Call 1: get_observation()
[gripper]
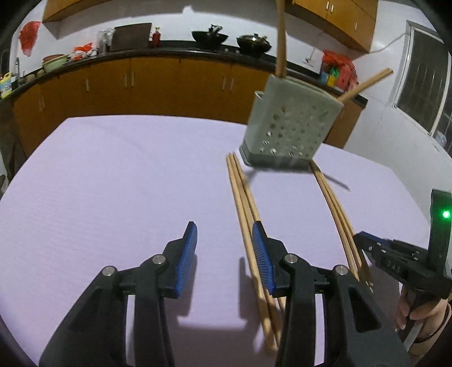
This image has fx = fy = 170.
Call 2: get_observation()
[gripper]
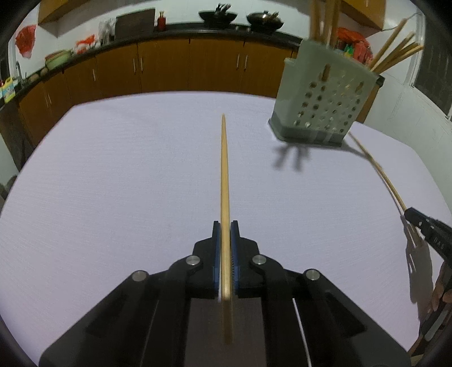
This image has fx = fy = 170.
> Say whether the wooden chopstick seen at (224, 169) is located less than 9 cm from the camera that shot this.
No
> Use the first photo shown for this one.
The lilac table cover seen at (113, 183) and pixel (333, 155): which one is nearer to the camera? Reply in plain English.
Pretty sure it's the lilac table cover seen at (113, 183).
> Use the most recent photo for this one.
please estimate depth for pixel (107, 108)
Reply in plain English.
Depth: 26.3 cm.
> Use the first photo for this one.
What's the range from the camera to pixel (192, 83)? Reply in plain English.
Looks like 113.6 cm.
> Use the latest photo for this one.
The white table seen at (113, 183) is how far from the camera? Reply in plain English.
About 15.5 cm from the camera.
